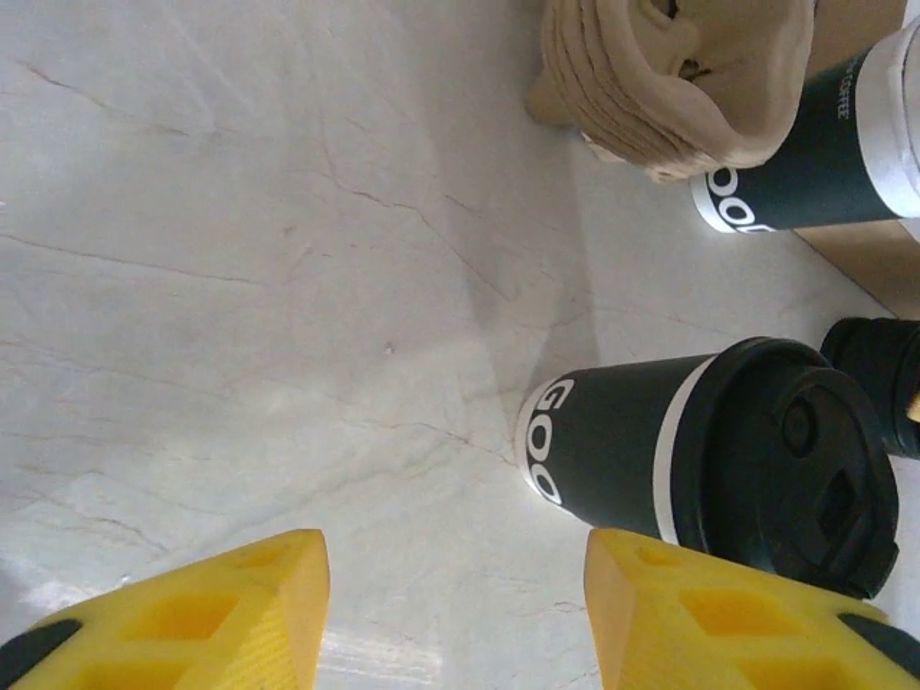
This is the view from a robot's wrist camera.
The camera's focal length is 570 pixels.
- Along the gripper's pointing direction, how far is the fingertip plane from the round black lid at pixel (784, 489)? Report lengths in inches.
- 2.2 inches
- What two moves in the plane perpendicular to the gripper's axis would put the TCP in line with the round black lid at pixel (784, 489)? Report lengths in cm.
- Right 9.3 centimetres and down 3.3 centimetres
